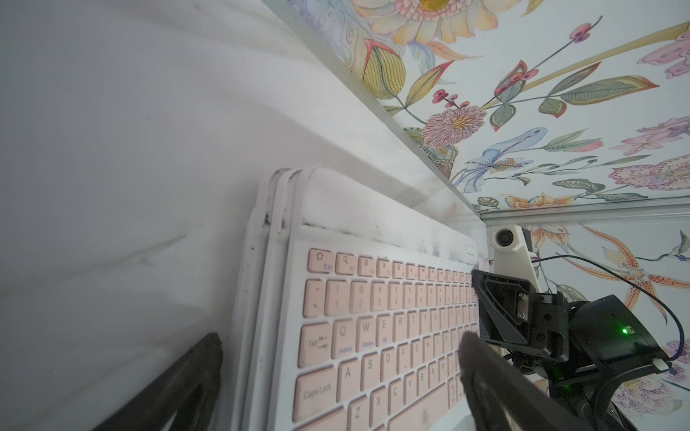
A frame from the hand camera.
Question: Given the gripper's current pointing direction, how far ahead of the fingertips is the pink keys at (373, 336)?
Answer: 0.020 metres

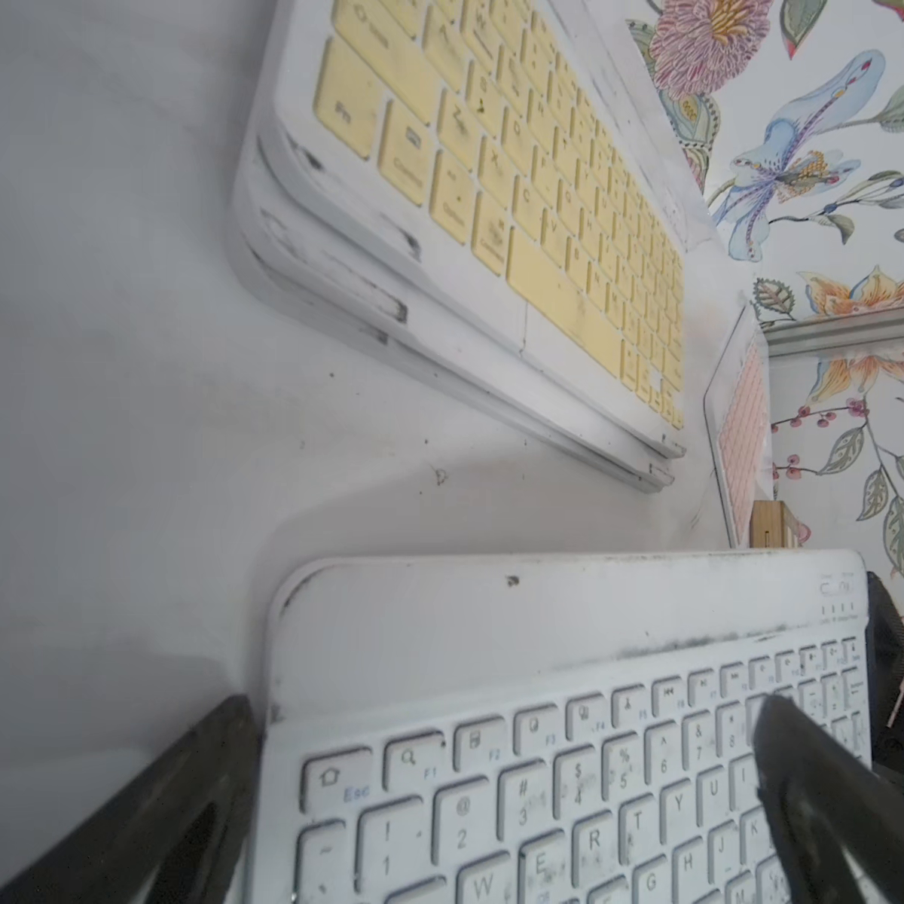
Question: Given the gripper's current pointing direction, how far ahead of the fingertips is the keypad at (575, 627)?
Answer: 0.032 metres

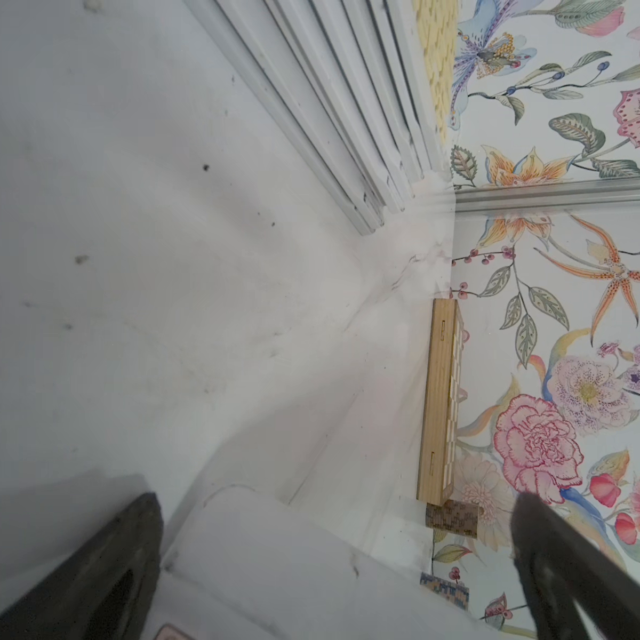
Question: Given the gripper's current pointing direction, how far ahead of the fingertips is the brown-and-cream chessboard at (438, 398)?
Answer: 0.295 metres

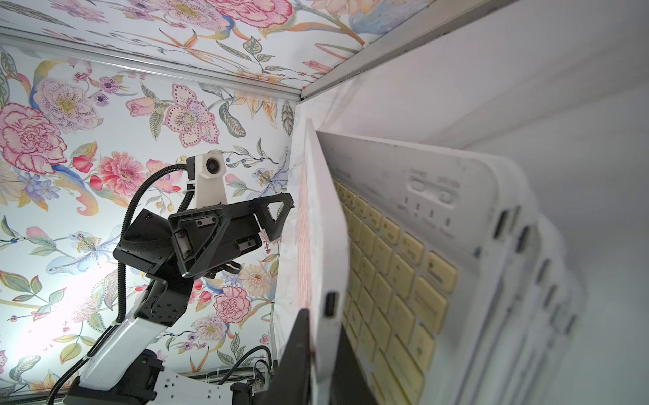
Question: Given the gripper's current pointing direction, how far ahead of the fingertips is the yellow-keyed keypad at (396, 277)?
Answer: 0.019 metres

